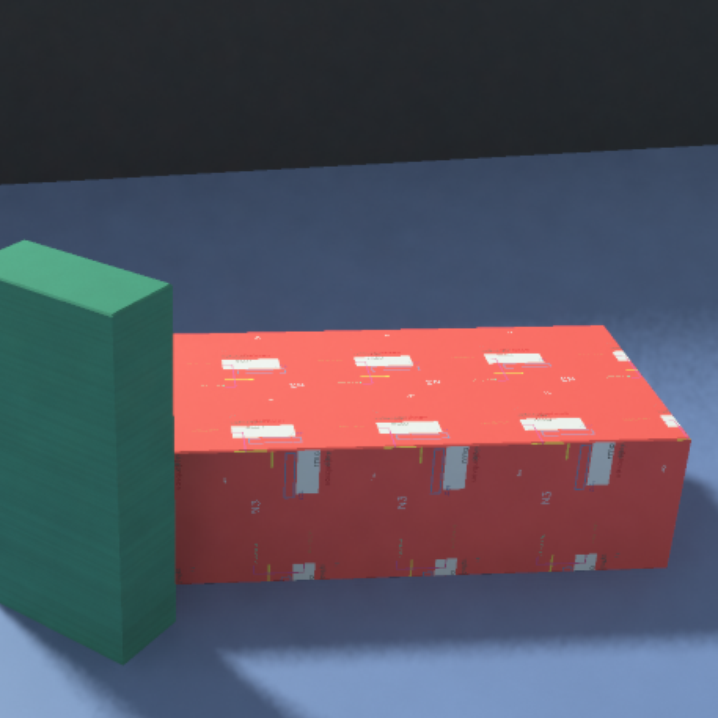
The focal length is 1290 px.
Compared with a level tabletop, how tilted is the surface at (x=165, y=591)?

90 deg

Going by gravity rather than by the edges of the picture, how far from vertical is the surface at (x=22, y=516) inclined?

0 deg

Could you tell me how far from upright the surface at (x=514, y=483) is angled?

0 deg

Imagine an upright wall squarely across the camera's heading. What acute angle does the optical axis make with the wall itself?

63 deg

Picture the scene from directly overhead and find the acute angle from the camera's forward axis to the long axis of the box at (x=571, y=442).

79 deg

